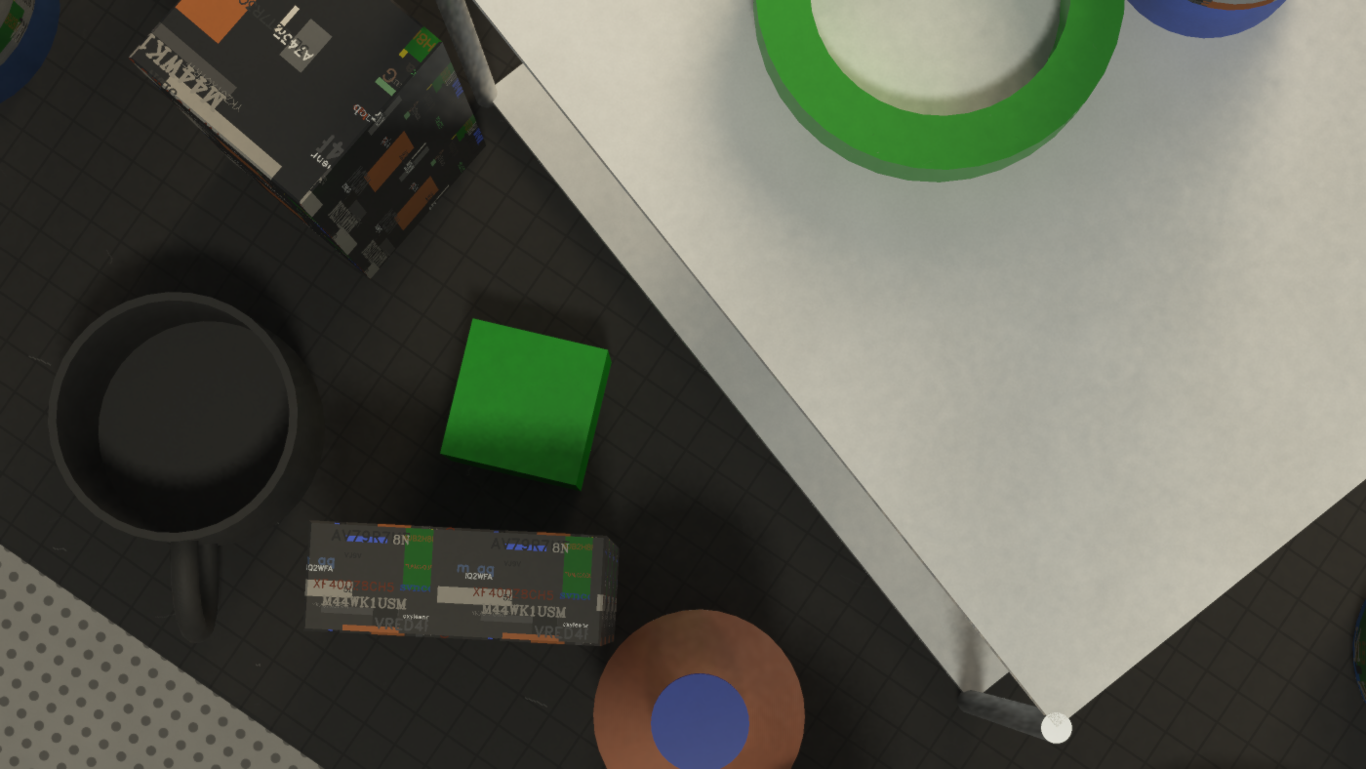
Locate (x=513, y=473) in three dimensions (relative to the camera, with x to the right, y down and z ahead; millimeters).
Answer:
(-64, 34, 1078)

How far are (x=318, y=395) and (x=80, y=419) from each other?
9.1 cm

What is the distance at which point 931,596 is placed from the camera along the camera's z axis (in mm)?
1086

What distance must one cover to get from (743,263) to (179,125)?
34.6cm

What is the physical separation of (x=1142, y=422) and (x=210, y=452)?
406mm

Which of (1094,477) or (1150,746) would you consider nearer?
(1094,477)

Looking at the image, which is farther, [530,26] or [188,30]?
[188,30]

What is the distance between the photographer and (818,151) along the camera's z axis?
0.847m

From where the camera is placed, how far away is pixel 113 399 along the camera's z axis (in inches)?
43.16

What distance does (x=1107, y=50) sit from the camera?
0.825m

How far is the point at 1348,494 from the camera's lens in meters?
1.097

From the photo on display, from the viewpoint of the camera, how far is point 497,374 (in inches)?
41.32

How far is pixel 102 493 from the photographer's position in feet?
3.474

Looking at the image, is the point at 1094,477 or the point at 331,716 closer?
the point at 1094,477

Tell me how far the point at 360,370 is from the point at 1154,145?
1.222 ft

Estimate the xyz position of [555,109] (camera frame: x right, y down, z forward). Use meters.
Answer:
(-0.049, -0.106, 1.101)

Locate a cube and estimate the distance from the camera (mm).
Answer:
(526, 404), 1049 mm

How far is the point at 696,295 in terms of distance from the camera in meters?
1.095
